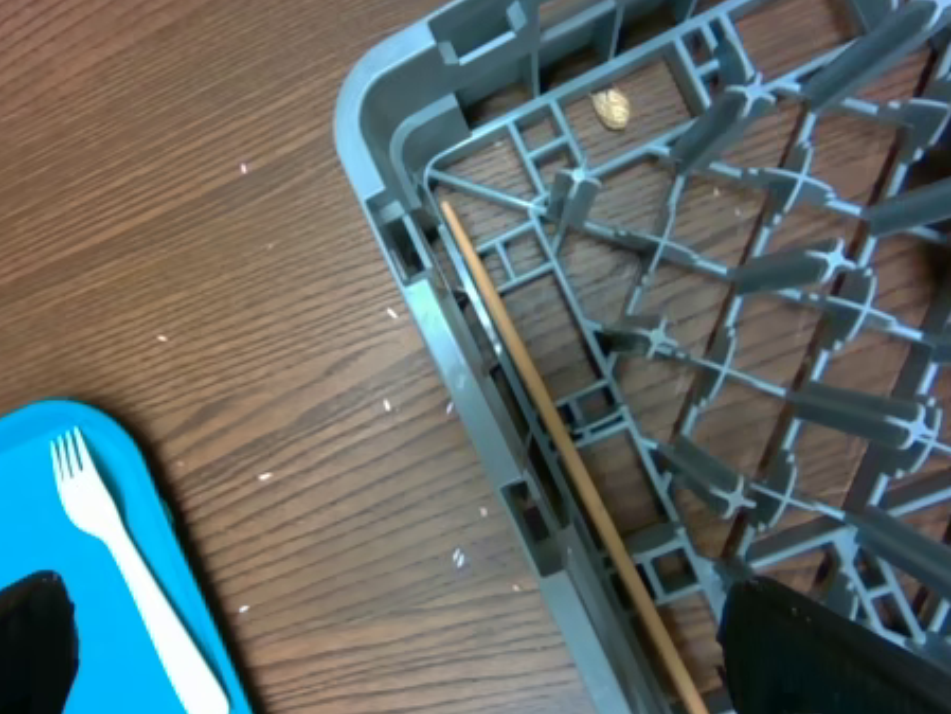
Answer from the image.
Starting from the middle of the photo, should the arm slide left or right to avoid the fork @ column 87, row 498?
Right.
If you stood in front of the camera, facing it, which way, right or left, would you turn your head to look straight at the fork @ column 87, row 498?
Right.
